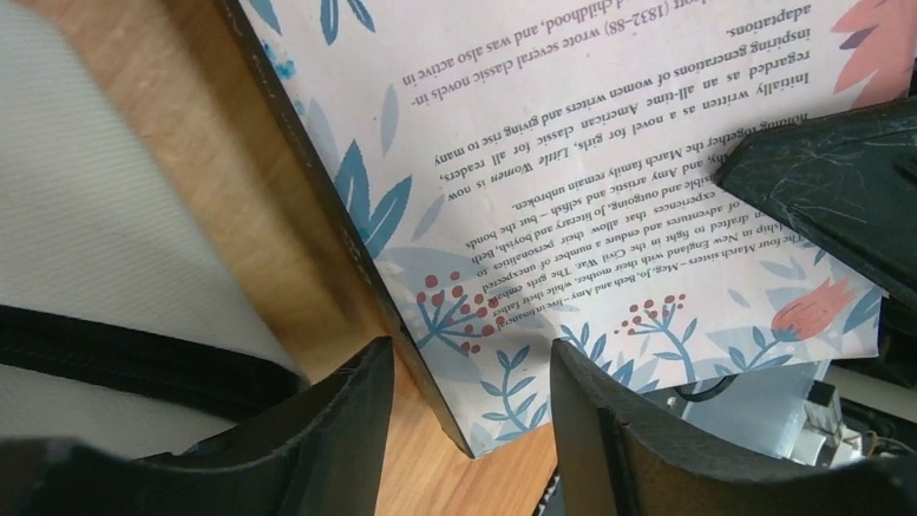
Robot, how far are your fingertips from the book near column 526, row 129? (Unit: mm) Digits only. 65
